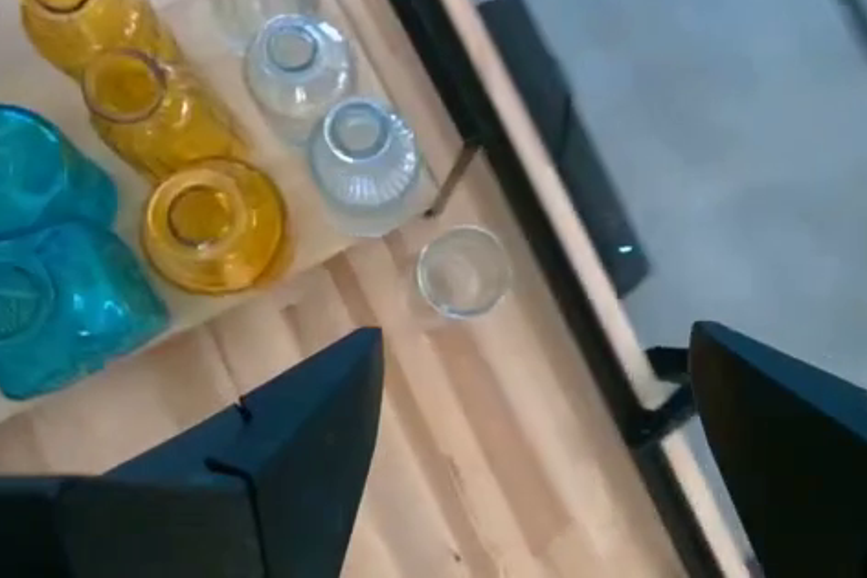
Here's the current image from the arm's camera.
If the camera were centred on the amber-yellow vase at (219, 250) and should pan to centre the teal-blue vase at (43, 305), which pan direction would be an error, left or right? right
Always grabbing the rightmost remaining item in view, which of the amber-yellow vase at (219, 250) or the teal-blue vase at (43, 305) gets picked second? the teal-blue vase
